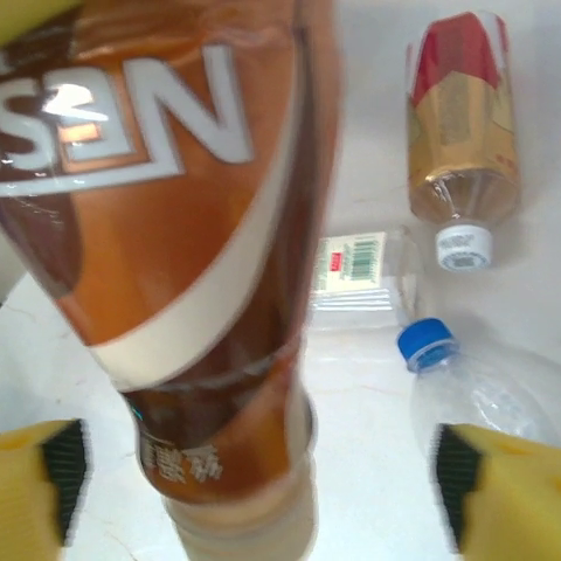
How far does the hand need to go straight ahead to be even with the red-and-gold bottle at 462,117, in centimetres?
Close to 22.6 centimetres.
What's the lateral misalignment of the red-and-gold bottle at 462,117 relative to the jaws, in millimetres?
123 millimetres right to line up with the red-and-gold bottle at 462,117.
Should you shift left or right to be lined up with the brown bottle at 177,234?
Confirmed: left.
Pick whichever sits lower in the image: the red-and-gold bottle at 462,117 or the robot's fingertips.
In the image, the robot's fingertips appear lower than the red-and-gold bottle at 462,117.
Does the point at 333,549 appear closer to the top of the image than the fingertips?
No.
